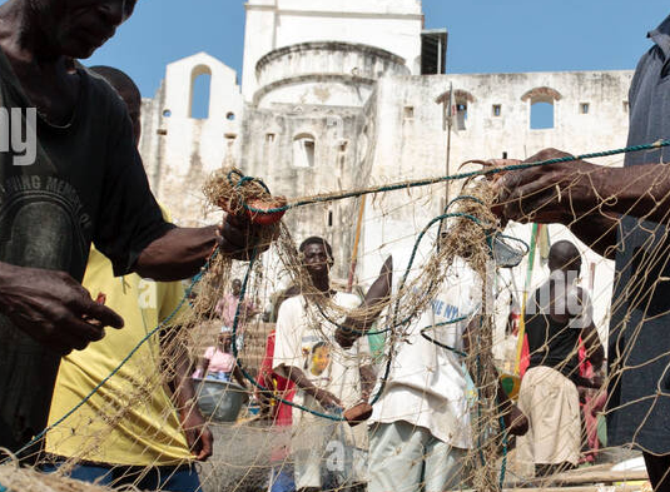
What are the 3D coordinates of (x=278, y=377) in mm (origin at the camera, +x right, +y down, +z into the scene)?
(-337, 839, 5734)

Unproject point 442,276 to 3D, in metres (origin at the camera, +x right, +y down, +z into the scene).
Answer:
(0.36, 0.10, 2.96)

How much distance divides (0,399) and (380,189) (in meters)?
1.21

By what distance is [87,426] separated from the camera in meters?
3.58

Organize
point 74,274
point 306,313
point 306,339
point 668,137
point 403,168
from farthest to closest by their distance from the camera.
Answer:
1. point 403,168
2. point 306,339
3. point 306,313
4. point 74,274
5. point 668,137

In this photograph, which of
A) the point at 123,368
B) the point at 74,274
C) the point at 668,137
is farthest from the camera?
the point at 123,368

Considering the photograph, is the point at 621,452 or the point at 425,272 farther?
the point at 621,452

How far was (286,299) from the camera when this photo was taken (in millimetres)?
5670

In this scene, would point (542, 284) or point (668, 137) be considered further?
point (542, 284)

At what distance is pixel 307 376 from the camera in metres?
5.74

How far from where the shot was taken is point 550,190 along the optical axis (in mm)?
2412

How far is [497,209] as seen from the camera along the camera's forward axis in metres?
2.58

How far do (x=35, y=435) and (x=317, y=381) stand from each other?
316 centimetres

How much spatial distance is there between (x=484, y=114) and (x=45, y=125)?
28.5m

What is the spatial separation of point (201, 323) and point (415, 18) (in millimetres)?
41357

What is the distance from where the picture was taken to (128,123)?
3257 millimetres

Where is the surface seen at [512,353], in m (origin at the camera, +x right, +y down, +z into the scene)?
(1.02, 0.61, 4.98)

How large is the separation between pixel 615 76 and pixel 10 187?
27993 millimetres

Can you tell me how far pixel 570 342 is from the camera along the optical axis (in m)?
6.58

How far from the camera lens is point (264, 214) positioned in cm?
311

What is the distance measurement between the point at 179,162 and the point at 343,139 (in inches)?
279

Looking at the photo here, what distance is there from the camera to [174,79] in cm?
4156

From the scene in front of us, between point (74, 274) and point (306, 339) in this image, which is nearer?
point (74, 274)
